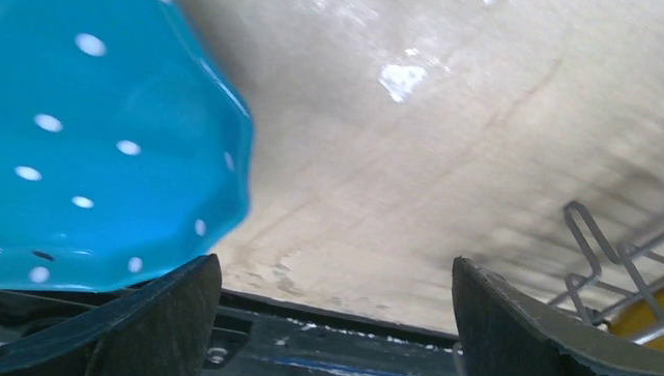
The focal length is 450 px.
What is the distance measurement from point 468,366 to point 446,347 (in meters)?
0.27

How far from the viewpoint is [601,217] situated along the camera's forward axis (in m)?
0.24

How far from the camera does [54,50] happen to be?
0.15 m

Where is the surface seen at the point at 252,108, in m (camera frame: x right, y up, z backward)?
(-0.032, 0.032, -0.181)

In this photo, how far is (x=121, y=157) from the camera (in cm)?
18.7

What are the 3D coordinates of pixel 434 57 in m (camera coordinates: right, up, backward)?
(0.039, 0.049, -0.167)

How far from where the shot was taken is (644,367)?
5.9 centimetres

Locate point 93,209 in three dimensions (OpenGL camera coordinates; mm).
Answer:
(-109, -10, -209)

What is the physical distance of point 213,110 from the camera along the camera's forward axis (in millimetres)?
168

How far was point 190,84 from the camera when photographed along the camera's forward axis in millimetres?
160

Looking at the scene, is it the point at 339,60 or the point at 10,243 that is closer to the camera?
the point at 339,60

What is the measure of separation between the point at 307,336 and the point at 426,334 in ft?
0.32

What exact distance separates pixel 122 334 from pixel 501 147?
0.564 ft

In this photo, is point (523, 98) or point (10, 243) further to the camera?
point (10, 243)

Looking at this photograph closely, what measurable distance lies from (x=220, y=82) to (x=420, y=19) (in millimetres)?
72

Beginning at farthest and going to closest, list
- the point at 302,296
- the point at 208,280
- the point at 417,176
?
the point at 302,296 > the point at 417,176 > the point at 208,280

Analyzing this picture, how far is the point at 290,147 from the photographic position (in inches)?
7.80

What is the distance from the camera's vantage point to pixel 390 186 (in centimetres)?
22.0

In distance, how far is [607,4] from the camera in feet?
0.50

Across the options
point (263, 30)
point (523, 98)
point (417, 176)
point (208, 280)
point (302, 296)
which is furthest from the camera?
point (302, 296)

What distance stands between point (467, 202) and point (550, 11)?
0.10 metres

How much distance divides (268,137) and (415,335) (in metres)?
0.23

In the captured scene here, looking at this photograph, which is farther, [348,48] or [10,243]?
[10,243]
